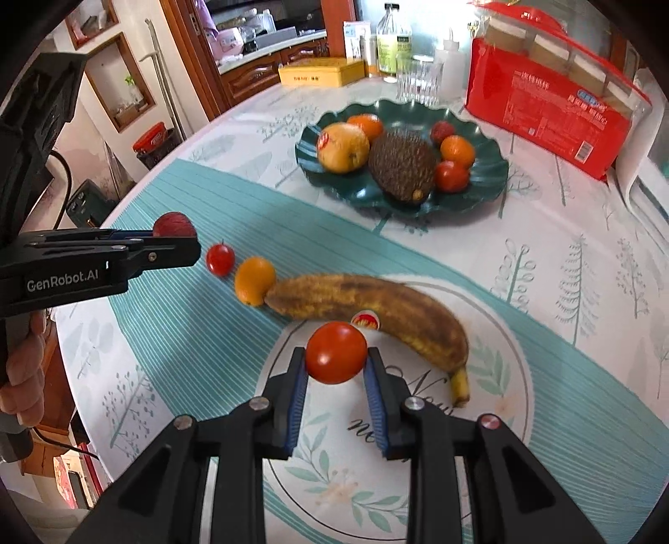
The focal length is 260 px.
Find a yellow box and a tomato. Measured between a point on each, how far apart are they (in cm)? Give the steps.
Yellow box: at (319, 72), depth ≈ 39.5 cm
Tomato: at (335, 355), depth ≈ 10.8 cm
Offset across the image ≈ 48.3 cm
Depth offset = 39.5 - 10.8 = 28.7 cm
Distance = √(offset across the image² + depth offset²) = √(48.3² + 28.7²) = 56.2 cm
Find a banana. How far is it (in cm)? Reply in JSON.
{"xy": [409, 316], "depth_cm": 14.6}
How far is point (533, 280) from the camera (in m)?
0.18
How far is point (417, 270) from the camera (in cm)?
19.5
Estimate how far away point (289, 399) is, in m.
0.08
